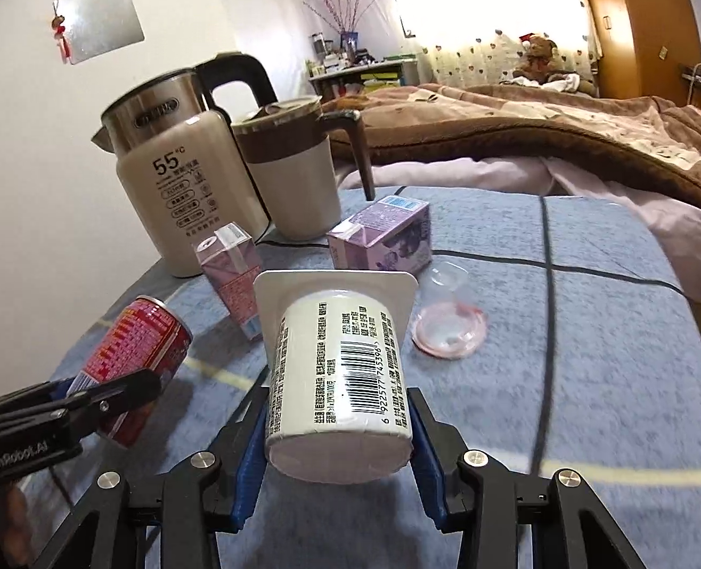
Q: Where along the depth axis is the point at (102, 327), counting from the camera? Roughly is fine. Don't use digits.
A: twelve inches
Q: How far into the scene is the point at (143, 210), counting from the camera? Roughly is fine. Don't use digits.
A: twelve inches
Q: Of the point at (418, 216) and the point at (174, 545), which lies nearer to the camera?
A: the point at (174, 545)
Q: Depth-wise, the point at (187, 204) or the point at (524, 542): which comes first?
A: the point at (524, 542)
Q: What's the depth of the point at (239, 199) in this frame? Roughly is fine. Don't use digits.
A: thirteen inches
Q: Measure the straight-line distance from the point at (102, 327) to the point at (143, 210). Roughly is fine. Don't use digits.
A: six inches
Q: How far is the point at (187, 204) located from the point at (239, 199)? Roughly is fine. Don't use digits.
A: two inches
